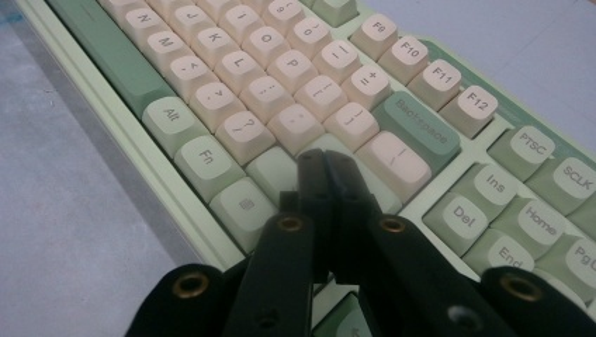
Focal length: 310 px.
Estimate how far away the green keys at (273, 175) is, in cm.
11.1
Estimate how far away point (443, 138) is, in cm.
12.1
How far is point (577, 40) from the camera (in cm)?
23.6
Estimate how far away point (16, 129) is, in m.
0.14
